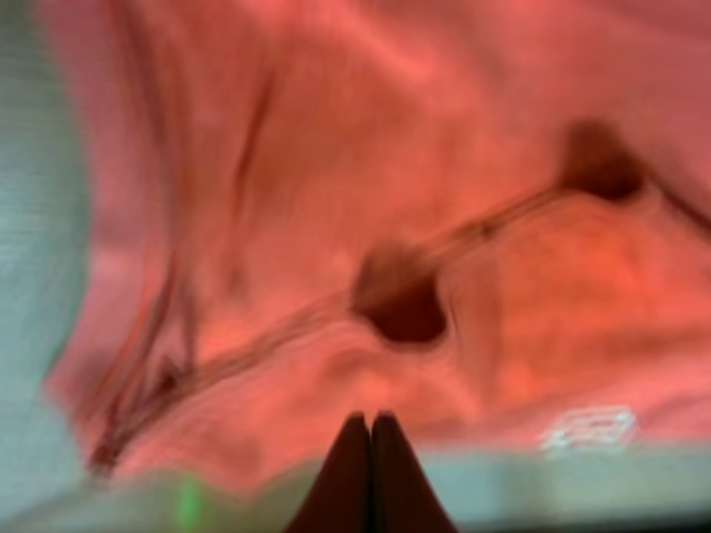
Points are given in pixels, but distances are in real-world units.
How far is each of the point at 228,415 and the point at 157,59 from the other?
0.434 ft

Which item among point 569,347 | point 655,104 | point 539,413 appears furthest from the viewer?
point 539,413

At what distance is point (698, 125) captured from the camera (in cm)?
13.7

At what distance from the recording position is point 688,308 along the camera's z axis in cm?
18.6

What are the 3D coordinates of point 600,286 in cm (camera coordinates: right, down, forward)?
(9.0, 0.7, 17.2)

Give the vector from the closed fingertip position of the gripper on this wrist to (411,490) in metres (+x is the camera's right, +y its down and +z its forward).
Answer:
(0.004, -0.004, -0.032)

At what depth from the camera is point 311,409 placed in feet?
0.641

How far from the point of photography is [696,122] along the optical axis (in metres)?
0.136

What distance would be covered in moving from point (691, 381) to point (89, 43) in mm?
265

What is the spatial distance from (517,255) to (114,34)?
0.421 feet

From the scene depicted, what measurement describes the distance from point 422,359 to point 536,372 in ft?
0.173

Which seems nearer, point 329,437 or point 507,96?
point 507,96

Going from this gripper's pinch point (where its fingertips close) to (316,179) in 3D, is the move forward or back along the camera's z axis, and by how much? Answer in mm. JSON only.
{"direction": "forward", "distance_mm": 40}

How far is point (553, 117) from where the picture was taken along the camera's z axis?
5.16 inches

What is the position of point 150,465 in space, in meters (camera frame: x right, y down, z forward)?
(-0.086, 0.084, 0.205)

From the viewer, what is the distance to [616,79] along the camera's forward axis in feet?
0.412

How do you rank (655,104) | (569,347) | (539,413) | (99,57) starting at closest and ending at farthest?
(99,57), (655,104), (569,347), (539,413)

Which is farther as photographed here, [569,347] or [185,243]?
[569,347]

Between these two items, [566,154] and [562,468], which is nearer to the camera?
[566,154]

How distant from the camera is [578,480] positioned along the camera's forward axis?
10.31 inches

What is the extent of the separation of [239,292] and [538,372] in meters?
0.127

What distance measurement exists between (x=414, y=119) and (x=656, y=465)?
0.850 feet

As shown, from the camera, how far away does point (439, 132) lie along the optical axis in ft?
0.429

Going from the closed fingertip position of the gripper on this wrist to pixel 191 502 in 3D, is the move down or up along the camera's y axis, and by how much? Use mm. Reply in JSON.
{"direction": "down", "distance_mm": 76}

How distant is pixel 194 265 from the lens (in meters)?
0.148

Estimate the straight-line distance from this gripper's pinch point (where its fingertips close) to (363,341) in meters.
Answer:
0.081

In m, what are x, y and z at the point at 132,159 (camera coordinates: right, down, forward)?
(-0.058, -0.028, 0.127)
